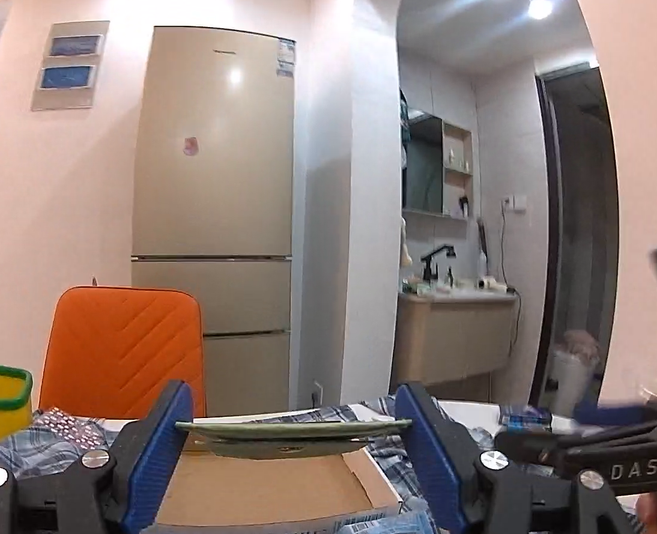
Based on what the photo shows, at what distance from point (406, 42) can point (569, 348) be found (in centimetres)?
225.9

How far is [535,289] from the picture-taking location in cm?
189.8

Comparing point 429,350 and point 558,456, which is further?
point 429,350

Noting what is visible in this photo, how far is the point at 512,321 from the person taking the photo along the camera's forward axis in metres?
1.850

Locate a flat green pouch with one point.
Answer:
(292, 432)

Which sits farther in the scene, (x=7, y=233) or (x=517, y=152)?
(x=517, y=152)

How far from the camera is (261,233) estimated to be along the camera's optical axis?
117.9 cm

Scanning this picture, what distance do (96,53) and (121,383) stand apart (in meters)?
1.585

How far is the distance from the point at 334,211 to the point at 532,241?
125.0 cm

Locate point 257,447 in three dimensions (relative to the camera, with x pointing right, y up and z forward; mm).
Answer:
(-21, -56, 103)

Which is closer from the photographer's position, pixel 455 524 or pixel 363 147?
pixel 455 524

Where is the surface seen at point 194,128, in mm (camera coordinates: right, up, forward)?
(-416, 448, 1067)

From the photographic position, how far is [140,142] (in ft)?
3.262

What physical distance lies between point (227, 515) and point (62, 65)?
1917mm

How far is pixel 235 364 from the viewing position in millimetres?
1153

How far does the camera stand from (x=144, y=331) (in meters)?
0.653

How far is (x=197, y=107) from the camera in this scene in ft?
3.490

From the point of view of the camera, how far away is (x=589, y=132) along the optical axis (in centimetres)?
207.8
